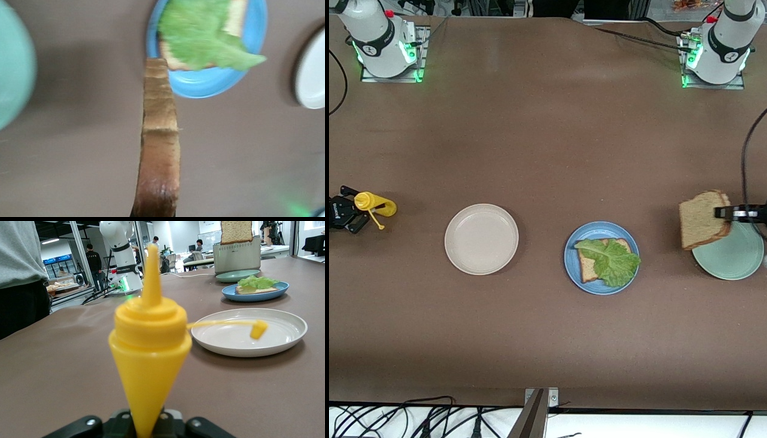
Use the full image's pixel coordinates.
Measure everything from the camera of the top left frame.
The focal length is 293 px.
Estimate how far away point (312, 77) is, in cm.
61.2
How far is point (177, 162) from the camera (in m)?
0.133
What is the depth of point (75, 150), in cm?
43.9
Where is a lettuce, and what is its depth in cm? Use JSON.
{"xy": [200, 26], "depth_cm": 38.7}
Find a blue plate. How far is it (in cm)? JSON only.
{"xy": [254, 33], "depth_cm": 47.3}
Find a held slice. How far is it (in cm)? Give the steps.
Position in the image: (156, 146)
Edge pixels: (141, 144), (180, 148)
Span in the image = √((180 - 141)² + (148 - 144)²) = 39 px
Real span ≈ 1.8 cm
Distance = focal length × real span / span in the image = 293 × 1.8 / 39 = 13.5 cm
